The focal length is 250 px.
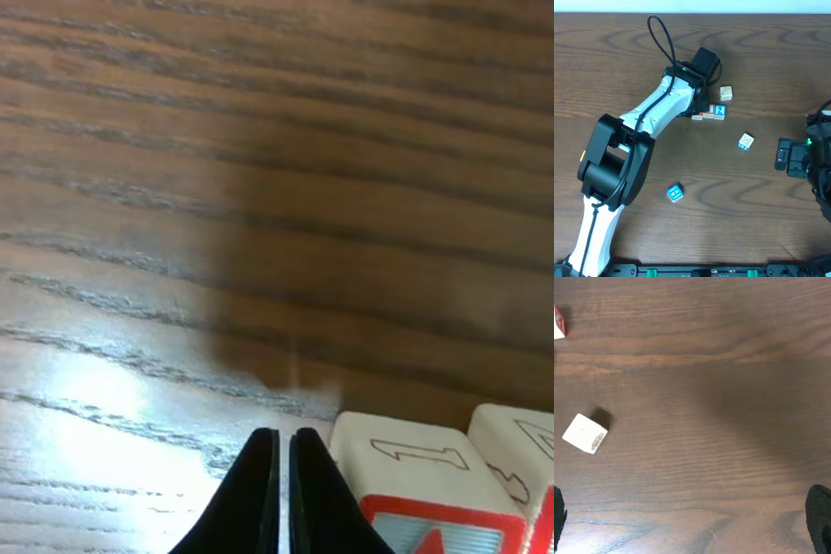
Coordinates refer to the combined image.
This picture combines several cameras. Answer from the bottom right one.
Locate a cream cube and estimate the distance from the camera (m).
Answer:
(585, 433), 0.253 m

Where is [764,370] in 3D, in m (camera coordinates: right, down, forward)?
(0.090, -0.056, 0.316)

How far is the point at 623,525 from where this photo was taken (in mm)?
261

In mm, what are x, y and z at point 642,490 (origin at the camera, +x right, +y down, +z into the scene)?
(-54, 82, 271)

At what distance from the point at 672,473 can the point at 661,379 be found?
11.3cm

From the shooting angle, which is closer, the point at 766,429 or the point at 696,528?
the point at 696,528

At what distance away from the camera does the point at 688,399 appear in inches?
11.82

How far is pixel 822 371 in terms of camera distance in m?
0.321

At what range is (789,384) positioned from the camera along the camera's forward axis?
314 millimetres

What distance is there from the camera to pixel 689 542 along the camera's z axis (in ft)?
0.858

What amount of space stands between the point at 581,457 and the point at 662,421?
10.0cm

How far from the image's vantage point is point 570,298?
12.82 inches

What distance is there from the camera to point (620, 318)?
1.058ft

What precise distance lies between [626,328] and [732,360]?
14.4 cm

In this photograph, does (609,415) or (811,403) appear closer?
(609,415)

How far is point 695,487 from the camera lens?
0.276 meters

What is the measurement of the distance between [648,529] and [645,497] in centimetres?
3.2

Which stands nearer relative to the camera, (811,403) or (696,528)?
(696,528)
